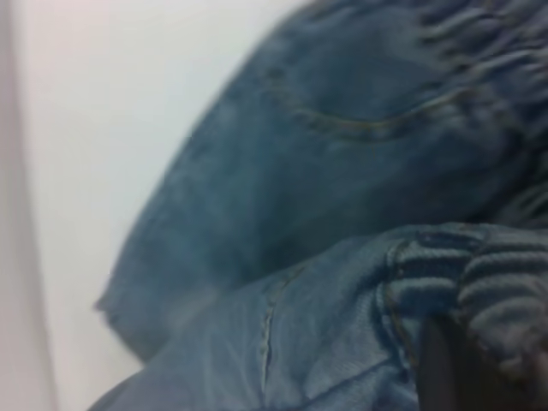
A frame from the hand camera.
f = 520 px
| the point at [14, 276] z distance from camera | 0.684 metres |
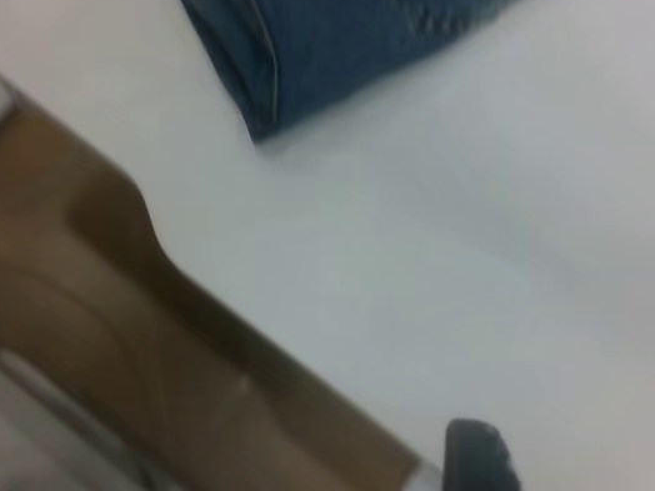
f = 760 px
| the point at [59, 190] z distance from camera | 1.222 metres |
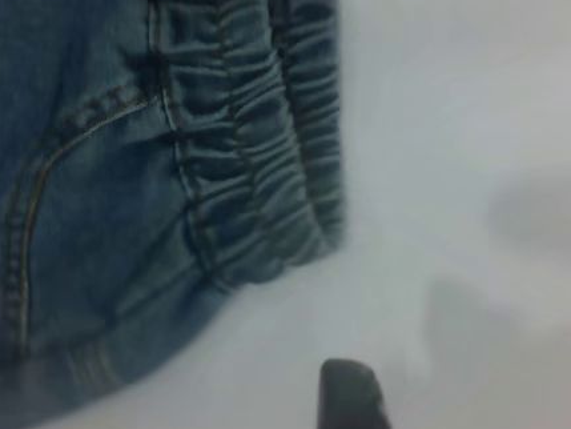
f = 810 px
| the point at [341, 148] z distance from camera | 0.270 metres |
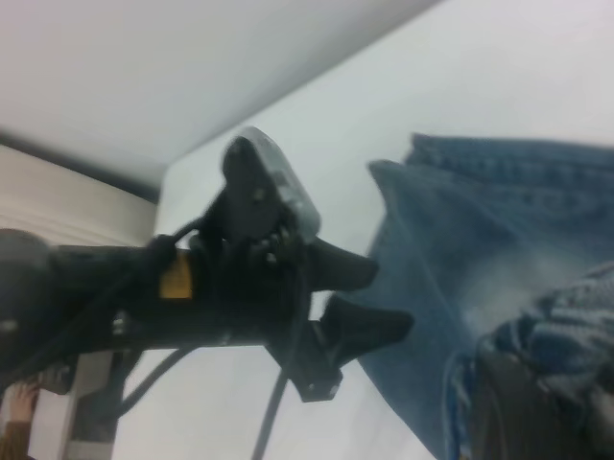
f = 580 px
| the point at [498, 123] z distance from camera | 0.454 metres |
